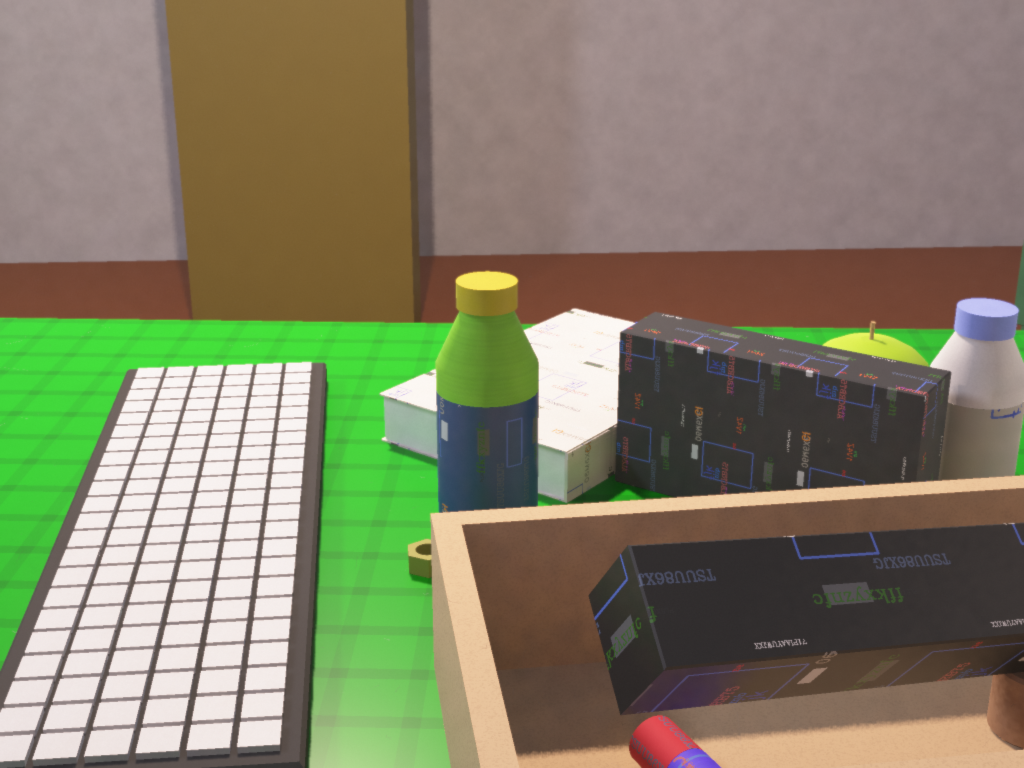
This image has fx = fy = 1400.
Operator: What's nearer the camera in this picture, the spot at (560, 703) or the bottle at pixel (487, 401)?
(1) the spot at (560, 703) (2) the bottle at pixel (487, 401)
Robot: (1)
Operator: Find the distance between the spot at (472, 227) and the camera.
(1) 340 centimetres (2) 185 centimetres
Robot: (1)
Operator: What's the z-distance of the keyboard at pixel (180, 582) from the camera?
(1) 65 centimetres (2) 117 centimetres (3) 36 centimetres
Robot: (1)
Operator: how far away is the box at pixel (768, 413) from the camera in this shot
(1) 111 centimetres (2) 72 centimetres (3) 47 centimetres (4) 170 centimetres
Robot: (2)
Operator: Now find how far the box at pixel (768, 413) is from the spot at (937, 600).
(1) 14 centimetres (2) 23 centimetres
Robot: (2)
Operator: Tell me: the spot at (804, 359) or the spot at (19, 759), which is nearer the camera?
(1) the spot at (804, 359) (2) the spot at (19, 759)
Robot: (2)
